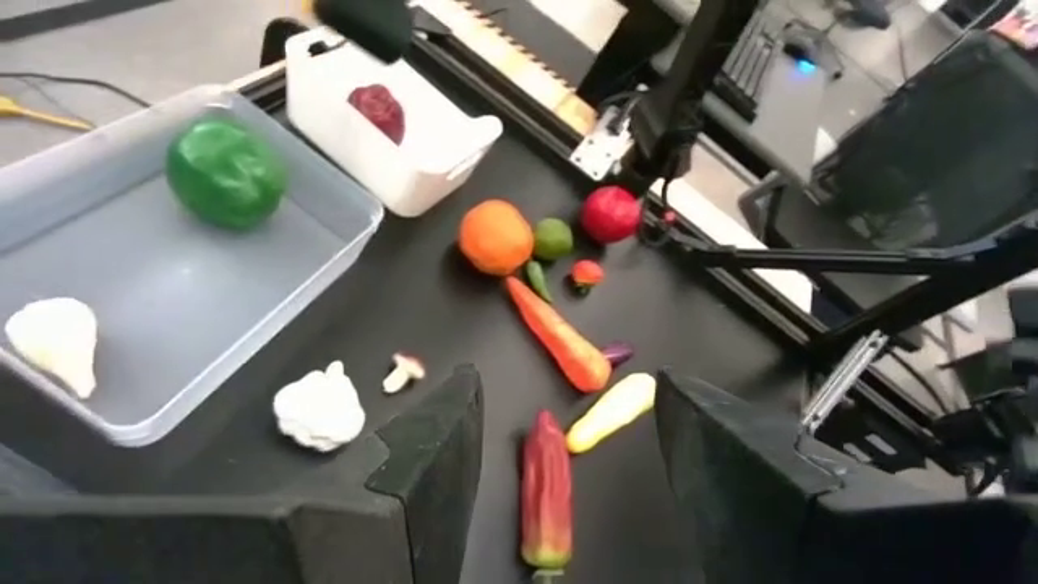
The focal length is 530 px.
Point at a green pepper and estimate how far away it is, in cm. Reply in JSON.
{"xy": [224, 169], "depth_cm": 40.6}
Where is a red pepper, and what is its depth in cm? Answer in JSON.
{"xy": [545, 455], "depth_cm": 44.6}
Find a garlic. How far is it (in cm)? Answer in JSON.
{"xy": [52, 330], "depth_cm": 32.7}
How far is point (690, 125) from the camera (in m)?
0.612
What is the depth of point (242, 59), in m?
1.706
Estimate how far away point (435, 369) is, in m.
0.477
